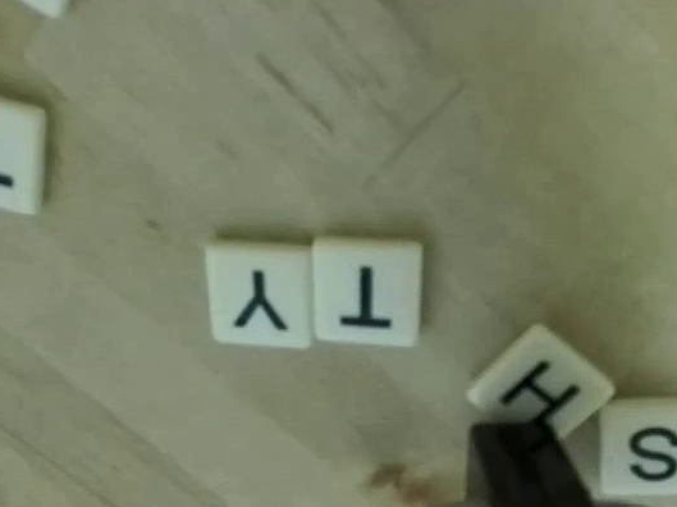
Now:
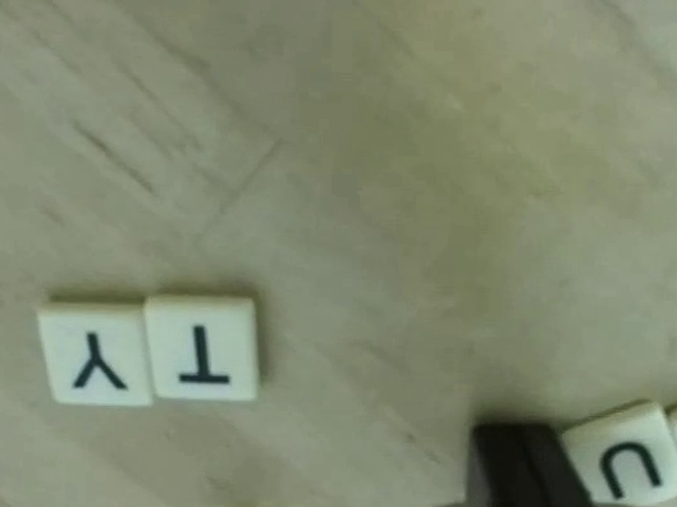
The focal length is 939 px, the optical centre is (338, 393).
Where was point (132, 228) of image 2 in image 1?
[306, 166]
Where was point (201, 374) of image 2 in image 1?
[363, 317]
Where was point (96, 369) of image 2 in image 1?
[258, 308]
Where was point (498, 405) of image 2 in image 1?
[655, 359]
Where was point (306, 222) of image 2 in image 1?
[482, 164]
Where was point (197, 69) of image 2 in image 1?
[389, 4]
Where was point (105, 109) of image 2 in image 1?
[292, 44]
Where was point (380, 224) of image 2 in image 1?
[558, 169]
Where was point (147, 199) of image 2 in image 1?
[325, 136]
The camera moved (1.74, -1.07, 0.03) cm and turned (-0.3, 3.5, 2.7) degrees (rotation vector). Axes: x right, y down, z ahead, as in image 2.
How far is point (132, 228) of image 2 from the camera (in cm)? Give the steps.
Match in image 1: (306, 166)
Lens distortion: small
Corrected for the turn = (306, 166) rotated by (0.3, -3.5, -2.7) degrees = (237, 163)
Shift in x = 237 - 132 = 105 px
Pixels from centre = 237 - 338 = -101 px
Depth = (focal length * move right - pixels from centre * move ahead) / shift = (939 * 1.74 - (-101) * 0.03) / 105 = (1633.86 - (-3.03)) / 105 = 1636.89 / 105 = 15.6 cm
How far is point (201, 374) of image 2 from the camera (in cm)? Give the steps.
Match in image 1: (363, 317)
Lens distortion: small
Corrected for the turn = (363, 317) rotated by (0.3, -3.5, -2.7) degrees = (302, 312)
Shift in x = 302 - 201 = 101 px
Pixels from centre = 302 - 338 = -36 px
Depth = (focal length * move right - pixels from centre * move ahead) / shift = (939 * 1.74 - (-36) * 0.03) / 101 = (1633.86 - (-1.08)) / 101 = 1634.94 / 101 = 16.2 cm
